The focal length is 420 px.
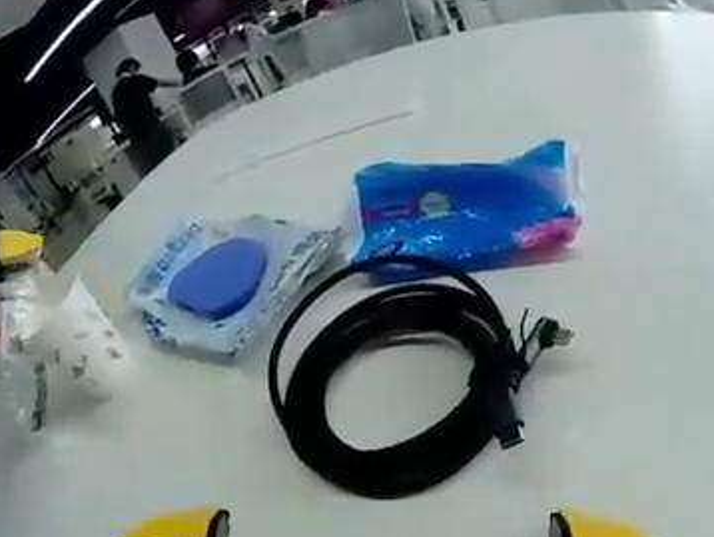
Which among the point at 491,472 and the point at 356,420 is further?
the point at 356,420

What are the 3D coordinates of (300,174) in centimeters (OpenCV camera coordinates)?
(-6.1, -10.1, 44.0)

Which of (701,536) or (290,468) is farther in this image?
(290,468)

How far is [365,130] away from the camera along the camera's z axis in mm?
475

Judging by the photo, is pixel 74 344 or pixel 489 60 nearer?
pixel 74 344

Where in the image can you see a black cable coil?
[395,376]

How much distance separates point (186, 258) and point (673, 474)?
1.257 feet

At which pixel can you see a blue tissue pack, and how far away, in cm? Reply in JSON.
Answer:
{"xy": [465, 210], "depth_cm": 24.3}

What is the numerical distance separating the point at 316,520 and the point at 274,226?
9.03 inches

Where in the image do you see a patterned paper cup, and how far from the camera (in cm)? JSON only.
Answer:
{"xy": [90, 346], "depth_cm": 25.3}

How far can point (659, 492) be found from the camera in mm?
96

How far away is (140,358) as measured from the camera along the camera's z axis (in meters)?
0.293

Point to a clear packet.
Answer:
(222, 278)

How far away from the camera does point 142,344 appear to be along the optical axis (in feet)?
1.012

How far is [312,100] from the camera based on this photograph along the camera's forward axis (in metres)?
0.762

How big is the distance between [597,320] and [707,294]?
5.9 cm

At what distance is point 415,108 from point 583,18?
59.8 centimetres

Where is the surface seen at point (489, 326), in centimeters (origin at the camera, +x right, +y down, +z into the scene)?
(5.6, 2.4, 17.0)

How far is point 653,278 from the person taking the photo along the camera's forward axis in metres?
0.163

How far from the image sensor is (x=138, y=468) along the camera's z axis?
0.201 m

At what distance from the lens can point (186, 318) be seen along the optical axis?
0.295 meters
